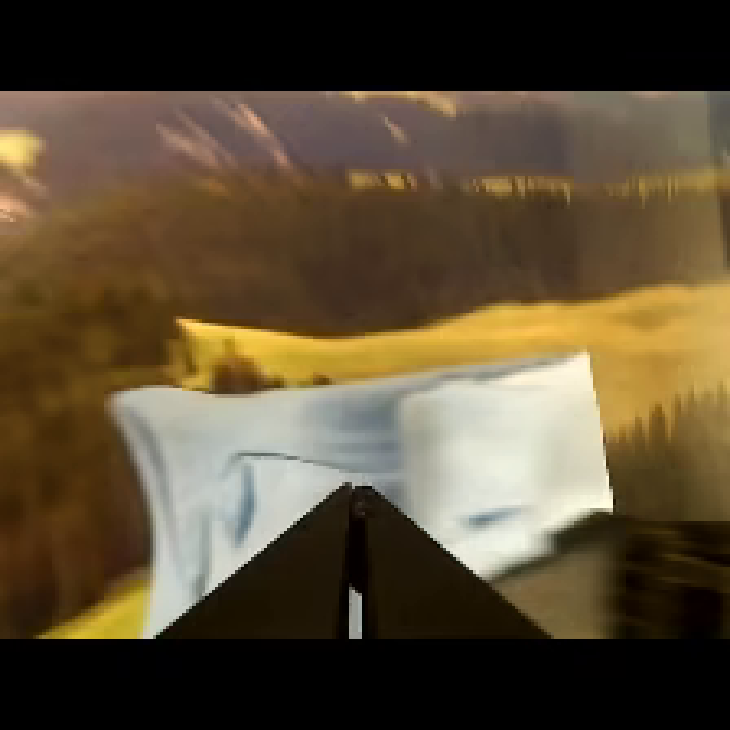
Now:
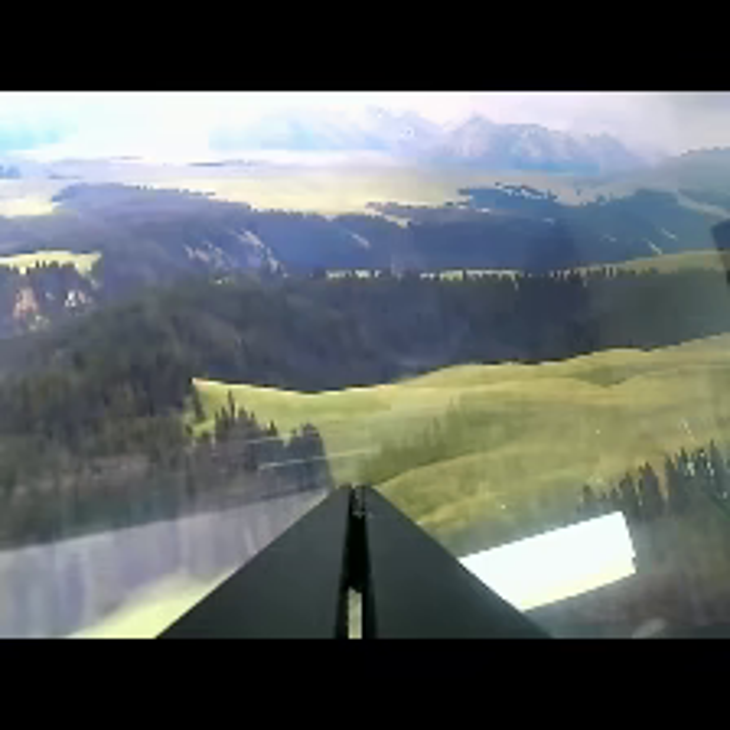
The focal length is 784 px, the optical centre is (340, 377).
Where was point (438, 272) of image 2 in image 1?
[483, 181]
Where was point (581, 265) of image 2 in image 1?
[642, 176]
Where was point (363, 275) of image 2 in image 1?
[395, 184]
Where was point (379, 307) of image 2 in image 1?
[411, 226]
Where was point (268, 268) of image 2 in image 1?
[274, 167]
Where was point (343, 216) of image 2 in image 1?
[376, 96]
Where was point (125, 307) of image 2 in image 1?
[82, 218]
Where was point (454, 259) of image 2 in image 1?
[506, 161]
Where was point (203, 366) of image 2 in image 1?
[191, 303]
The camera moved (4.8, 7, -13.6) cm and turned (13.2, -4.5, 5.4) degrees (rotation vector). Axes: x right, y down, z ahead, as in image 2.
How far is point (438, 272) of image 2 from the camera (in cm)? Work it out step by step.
Same point in image 1: (483, 181)
Lens distortion: small
With the camera's turn undone = (483, 181) rotated by (-13.2, 4.5, -5.4) degrees = (532, 349)
Shift in x = 532 - 438 = 94 px
Pixels from centre = 532 - 340 = 192 px
Depth = (focal length · move right - pixels from centre · move ahead) / shift = (784 · 4.8 - 192 · (-13.6)) / 94 = (3763.2 - (-2611.2)) / 94 = 6374.4 / 94 = 67.8 cm
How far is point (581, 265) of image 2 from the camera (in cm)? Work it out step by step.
Same point in image 1: (642, 176)
Lens distortion: small
With the camera's turn undone = (642, 176) rotated by (-13.2, 4.5, -5.4) degrees = (691, 327)
Shift in x = 691 - 581 = 110 px
Pixels from centre = 691 - 340 = 351 px
Depth = (focal length · move right - pixels from centre · move ahead) / shift = (784 · 4.8 - 351 · (-13.6)) / 110 = (3763.2 - (-4773.6)) / 110 = 8536.8 / 110 = 77.6 cm
